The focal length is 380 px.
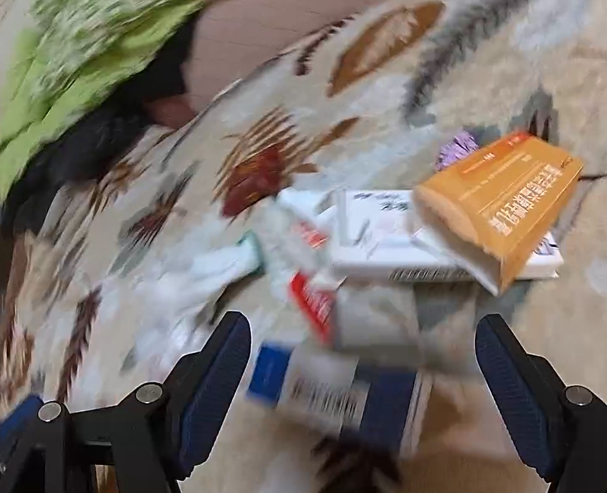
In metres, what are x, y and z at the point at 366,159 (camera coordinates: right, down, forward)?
(0.047, -0.065, 0.276)

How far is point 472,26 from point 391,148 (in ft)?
0.534

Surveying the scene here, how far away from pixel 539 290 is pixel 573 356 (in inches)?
1.56

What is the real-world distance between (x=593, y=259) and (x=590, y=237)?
13 mm

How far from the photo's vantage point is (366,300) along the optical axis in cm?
17.1

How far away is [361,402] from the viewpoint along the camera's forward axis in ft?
0.497

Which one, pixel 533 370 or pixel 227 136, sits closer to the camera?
pixel 533 370

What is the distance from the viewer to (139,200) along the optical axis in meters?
0.496

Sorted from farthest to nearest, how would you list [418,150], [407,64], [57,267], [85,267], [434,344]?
[57,267]
[85,267]
[407,64]
[418,150]
[434,344]

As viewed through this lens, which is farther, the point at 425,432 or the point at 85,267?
the point at 85,267

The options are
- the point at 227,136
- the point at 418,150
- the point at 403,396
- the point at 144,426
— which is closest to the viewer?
the point at 144,426

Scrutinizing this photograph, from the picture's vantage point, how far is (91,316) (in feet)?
1.338

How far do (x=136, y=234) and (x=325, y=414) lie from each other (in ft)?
1.215

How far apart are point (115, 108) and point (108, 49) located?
0.340 feet

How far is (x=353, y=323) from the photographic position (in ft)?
0.578

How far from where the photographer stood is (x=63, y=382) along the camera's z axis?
377 millimetres

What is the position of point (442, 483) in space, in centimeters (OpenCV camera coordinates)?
(5.8, 11.1, 14.0)

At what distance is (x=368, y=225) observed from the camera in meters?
0.164

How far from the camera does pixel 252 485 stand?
0.194 m

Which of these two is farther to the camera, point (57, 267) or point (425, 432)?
point (57, 267)

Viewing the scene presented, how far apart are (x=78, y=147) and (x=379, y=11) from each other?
515mm

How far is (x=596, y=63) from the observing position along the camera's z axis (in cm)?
18.1

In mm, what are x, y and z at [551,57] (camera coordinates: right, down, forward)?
(180, -140, 208)
